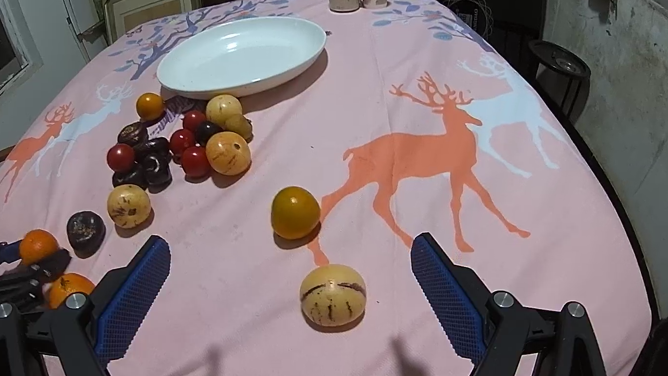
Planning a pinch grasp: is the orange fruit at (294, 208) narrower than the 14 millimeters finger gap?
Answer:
No.
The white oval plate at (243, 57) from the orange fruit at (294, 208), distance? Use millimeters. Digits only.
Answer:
329
